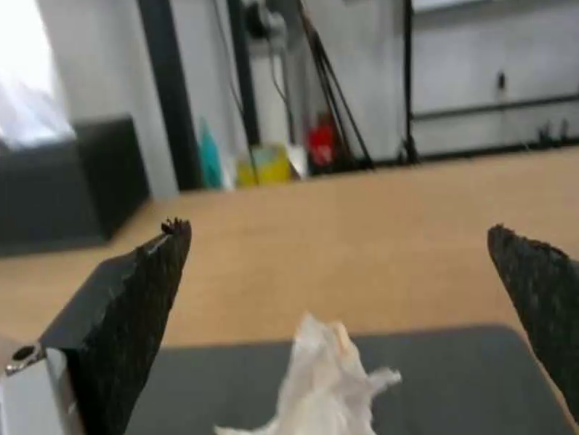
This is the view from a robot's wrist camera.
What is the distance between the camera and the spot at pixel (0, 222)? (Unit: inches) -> 17.6 inches
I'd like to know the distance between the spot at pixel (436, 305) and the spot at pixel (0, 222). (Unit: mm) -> 504 millimetres
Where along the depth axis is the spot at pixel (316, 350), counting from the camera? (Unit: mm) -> 181 millimetres
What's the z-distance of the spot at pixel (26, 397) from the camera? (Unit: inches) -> 2.5 inches
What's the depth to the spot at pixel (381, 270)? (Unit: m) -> 0.312 metres
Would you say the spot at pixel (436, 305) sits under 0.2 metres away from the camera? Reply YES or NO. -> NO
